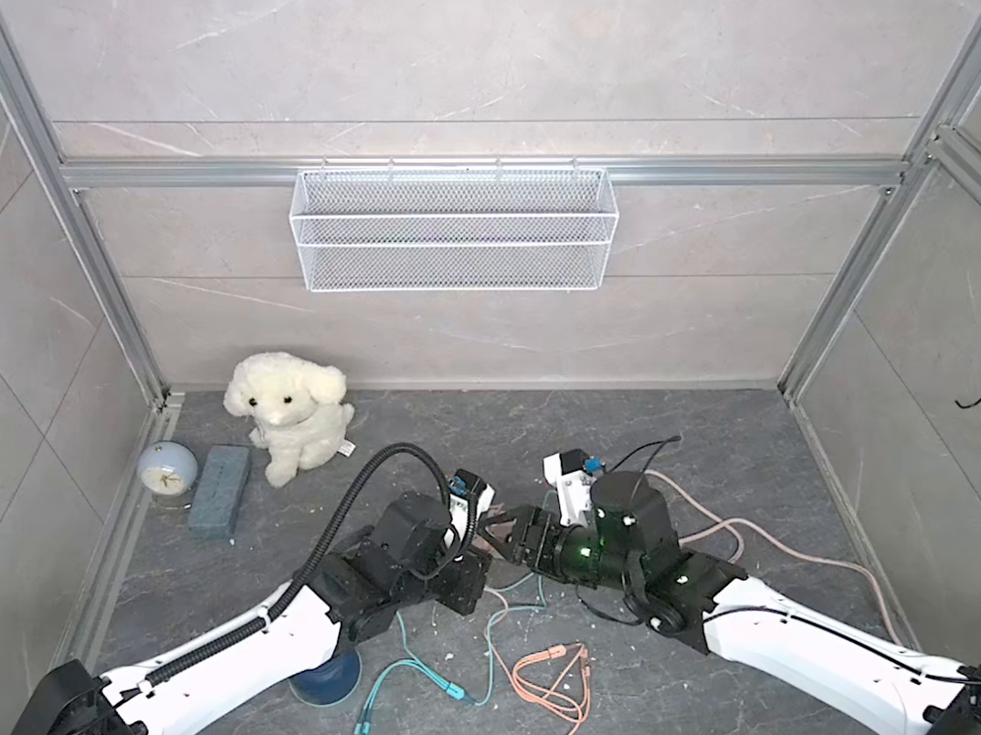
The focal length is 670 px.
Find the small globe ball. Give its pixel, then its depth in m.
(167, 468), 1.022 m
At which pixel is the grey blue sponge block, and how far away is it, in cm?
(224, 476), 106.7 cm
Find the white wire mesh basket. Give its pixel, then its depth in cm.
(393, 240), 95.6 cm
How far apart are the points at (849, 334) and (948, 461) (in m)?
0.296
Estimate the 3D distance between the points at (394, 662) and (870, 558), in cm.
77.5
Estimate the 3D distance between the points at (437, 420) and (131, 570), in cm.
54.9
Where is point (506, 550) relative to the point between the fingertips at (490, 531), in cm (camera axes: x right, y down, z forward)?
1.1, 1.0, -7.7
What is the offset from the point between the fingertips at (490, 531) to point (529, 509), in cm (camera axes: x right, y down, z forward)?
3.5, -3.4, -8.2
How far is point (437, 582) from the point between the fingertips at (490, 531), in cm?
13.4
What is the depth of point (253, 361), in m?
0.979
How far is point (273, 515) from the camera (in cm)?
106.4
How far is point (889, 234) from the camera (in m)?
0.997
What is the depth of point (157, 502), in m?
1.075
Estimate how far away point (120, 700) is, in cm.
44.1
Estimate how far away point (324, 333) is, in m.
1.177
